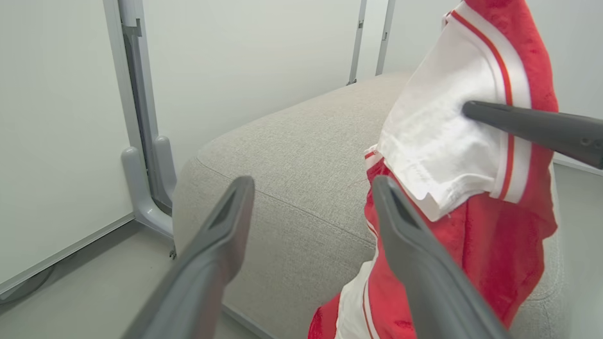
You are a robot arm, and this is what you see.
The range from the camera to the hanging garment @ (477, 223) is 0.197 m.
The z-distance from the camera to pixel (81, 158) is 0.632 m.
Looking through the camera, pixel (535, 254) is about 0.188 m away.
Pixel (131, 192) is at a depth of 0.757 m.
